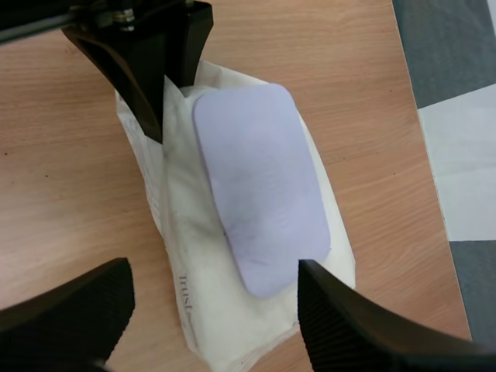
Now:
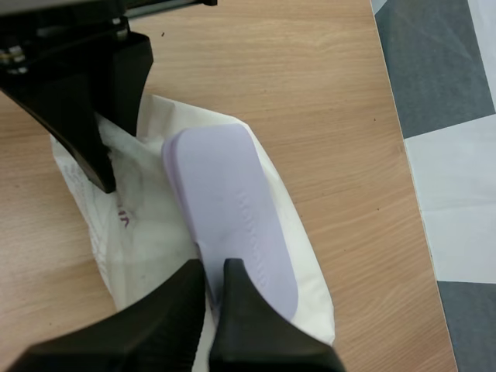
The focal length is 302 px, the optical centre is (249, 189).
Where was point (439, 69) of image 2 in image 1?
[453, 40]
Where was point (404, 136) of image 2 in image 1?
[418, 106]
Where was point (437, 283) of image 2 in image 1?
[449, 243]
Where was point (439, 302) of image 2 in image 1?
[450, 261]
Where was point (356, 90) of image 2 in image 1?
[373, 63]
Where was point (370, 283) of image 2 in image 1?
[388, 240]
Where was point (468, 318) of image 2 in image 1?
[478, 273]
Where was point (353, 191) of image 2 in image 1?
[371, 156]
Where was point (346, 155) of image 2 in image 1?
[364, 123]
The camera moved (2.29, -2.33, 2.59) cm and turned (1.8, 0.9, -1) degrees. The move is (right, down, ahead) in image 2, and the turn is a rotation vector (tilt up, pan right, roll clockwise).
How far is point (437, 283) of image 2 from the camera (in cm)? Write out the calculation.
Same point in image 1: (449, 243)
Lens distortion: small
With the camera's turn undone = (449, 243) rotated by (-1.8, -0.9, 1) degrees = (442, 256)
Parallax in y = 256 − 283 = -27 px
Pixels from centre = 256 − 189 = 67 px
Depth = (focal length × move down − pixels from centre × move ahead) ÷ parallax = (302 × (-2.33) − 67 × 2.59) ÷ (-27) = (-703.66 − 173.53) ÷ (-27) = -877.19 ÷ (-27) = 32.5 cm
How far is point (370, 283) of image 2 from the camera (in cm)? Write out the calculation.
Same point in image 1: (388, 240)
Lens distortion: small
With the camera's turn undone = (388, 240) rotated by (-1.8, -0.9, 1) degrees = (382, 252)
Parallax in y = 252 − 283 = -31 px
Pixels from centre = 252 − 189 = 63 px
Depth = (focal length × move down − pixels from centre × move ahead) ÷ parallax = (302 × (-2.33) − 63 × 2.59) ÷ (-31) = (-703.66 − 163.17) ÷ (-31) = -866.83 ÷ (-31) = 28.0 cm
